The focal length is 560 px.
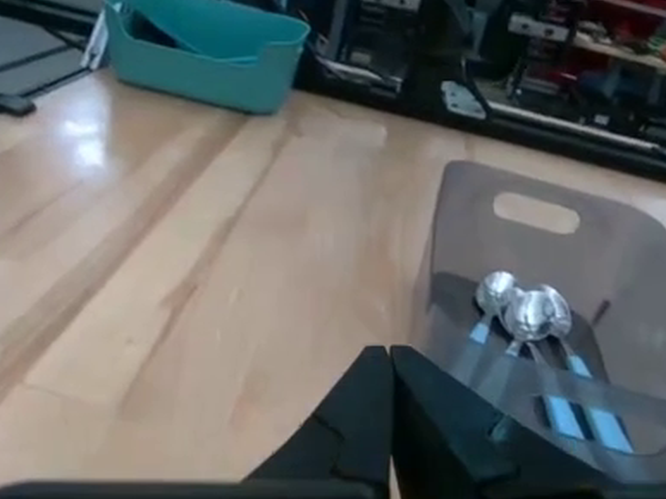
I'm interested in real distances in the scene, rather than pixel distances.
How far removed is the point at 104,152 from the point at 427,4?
28.2 cm

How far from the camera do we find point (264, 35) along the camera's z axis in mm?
635

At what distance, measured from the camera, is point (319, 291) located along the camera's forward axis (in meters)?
0.35

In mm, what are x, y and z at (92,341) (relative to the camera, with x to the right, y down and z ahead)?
(-119, 45, 273)

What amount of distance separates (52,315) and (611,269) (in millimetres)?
334

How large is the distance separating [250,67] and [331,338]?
0.34 metres

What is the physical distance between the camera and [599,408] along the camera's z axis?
0.21 metres

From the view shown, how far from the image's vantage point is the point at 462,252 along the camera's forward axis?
0.38 m

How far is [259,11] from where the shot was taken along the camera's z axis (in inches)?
24.73

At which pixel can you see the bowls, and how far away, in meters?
(524, 308), 0.344 meters

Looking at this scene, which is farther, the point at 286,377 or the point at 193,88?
the point at 193,88

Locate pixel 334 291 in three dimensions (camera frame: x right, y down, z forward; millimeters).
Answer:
(1, 27, 352)

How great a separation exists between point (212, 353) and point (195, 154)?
9.61 inches

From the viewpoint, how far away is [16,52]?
3.01 meters

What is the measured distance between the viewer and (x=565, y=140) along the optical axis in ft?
2.30

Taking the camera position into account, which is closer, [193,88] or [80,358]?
[80,358]

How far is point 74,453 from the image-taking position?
0.720 feet

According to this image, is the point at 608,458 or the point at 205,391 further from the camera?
the point at 205,391
